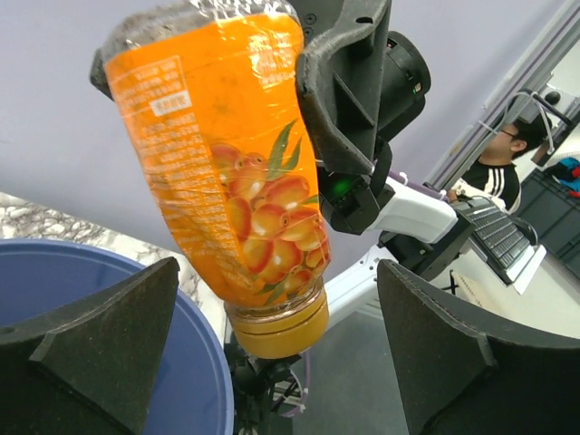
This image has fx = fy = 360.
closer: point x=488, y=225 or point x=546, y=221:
point x=488, y=225
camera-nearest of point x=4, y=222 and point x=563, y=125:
point x=563, y=125
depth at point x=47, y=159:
659 millimeters
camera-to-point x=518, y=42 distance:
601 millimeters
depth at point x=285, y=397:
600 millimeters
